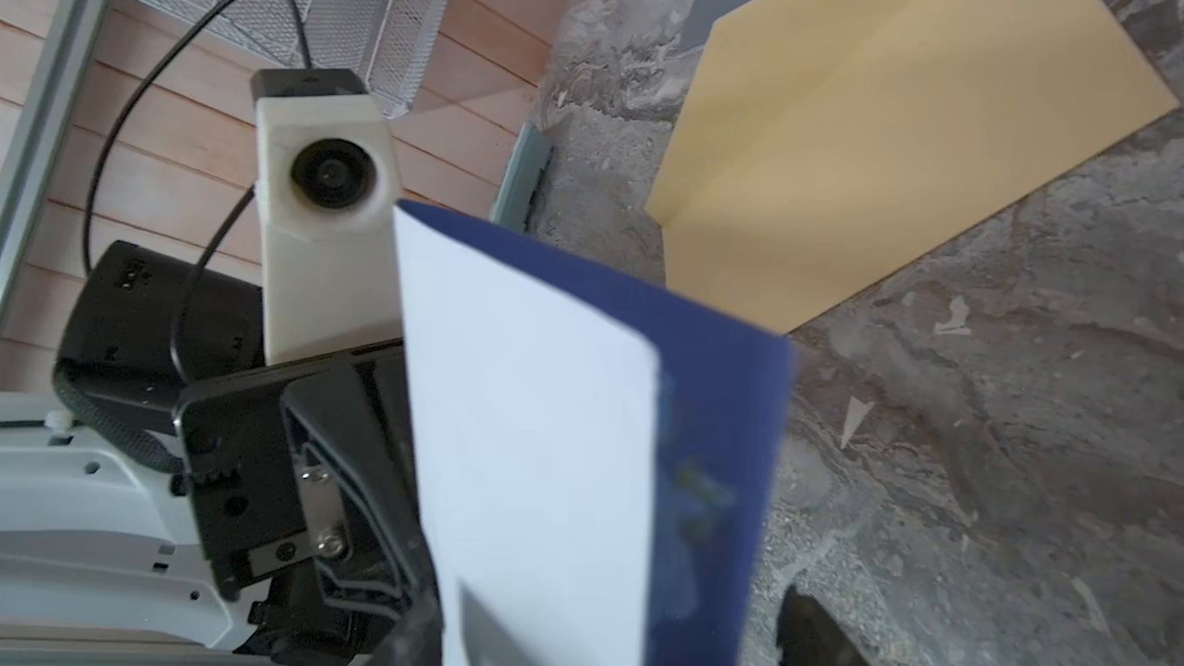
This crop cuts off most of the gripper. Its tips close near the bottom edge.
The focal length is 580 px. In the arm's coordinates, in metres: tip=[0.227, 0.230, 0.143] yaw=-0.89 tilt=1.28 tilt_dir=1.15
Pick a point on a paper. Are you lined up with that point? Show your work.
Paper: pixel (936, 69)
Spot straight below the gripper: (1023, 661)
Gap right in the picture ≈ 0.035 m (measured parallel to the ground, though from here the point appears left of the landing spot)
Gap up in the picture ≈ 0.192 m
Picture right, in the arm's axes = (cos(yaw), sin(yaw)) = (cos(-0.89), sin(-0.89)) = (0.629, -0.777)
Picture up, in the arm's axes = (-sin(yaw), cos(yaw)) = (0.777, 0.629)
Move = gap right × picture right + gap up × picture up = 0.035 × (0.629, -0.777) + 0.192 × (0.777, 0.629) = (0.171, 0.094) m
Target = tip + move = (0.227, 0.230) + (0.171, 0.094) = (0.398, 0.324) m
Distance to move = √(0.171² + 0.094²) = 0.195 m
Lined up (within 0.02 m)? 0.195 ≥ 0.02, so no
